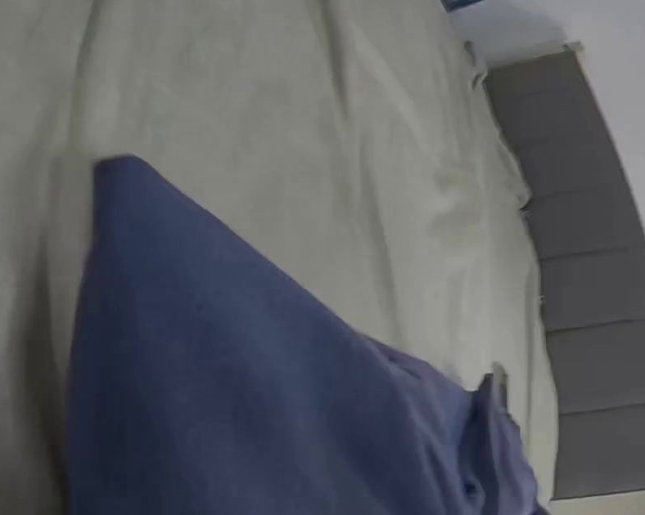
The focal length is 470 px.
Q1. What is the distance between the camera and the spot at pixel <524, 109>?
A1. 108.0 centimetres

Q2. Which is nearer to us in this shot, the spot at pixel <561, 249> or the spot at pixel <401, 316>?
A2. the spot at pixel <401, 316>

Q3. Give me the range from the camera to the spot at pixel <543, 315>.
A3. 85.0 centimetres

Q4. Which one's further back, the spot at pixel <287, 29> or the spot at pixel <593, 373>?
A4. the spot at pixel <593, 373>

